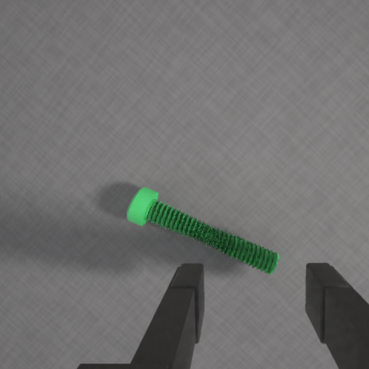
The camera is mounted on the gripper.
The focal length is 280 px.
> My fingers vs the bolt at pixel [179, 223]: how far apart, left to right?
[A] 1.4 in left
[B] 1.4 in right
[A]
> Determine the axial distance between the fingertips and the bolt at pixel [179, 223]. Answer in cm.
1.5 cm
